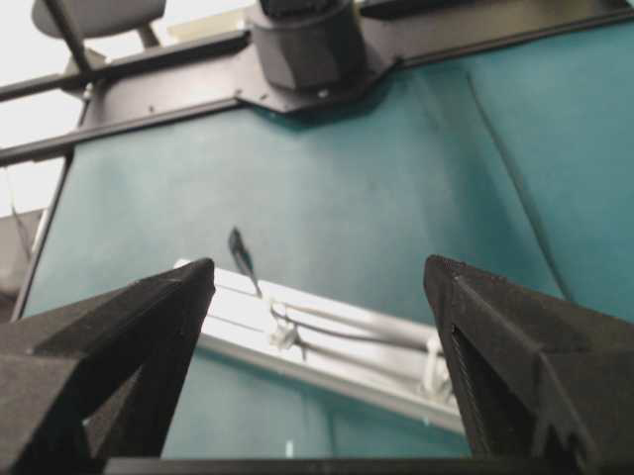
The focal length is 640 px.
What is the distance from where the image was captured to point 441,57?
740 mm

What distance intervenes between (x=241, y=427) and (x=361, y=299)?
0.460 ft

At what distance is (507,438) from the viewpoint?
0.119m

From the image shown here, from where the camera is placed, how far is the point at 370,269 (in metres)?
0.548

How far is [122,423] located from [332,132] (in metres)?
0.600

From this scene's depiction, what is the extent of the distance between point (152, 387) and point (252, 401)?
367 millimetres

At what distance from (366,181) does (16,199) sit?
0.525 m

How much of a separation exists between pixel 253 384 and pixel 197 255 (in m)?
0.160

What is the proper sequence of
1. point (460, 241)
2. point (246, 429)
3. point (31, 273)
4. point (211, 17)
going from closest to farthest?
point (246, 429)
point (460, 241)
point (31, 273)
point (211, 17)

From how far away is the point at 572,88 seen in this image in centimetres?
66.0

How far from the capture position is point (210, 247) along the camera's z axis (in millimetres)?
607

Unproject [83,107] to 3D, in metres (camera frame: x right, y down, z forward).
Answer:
(-0.303, -0.185, 0.848)

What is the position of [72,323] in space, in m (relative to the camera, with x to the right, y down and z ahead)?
(-0.037, 0.012, 0.099)

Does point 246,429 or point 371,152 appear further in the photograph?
point 371,152

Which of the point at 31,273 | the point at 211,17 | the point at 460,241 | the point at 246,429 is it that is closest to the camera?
the point at 246,429

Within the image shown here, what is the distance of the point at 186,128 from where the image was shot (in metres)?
0.753

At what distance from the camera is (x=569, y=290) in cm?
49.4

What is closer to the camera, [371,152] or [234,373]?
[234,373]

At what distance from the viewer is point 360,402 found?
46.3 cm

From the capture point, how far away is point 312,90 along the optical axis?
2.359 feet

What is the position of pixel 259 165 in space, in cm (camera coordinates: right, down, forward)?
(-5.8, -8.6, 67.7)

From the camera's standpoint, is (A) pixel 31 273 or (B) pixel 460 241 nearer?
(B) pixel 460 241

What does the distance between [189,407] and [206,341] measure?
0.176 ft
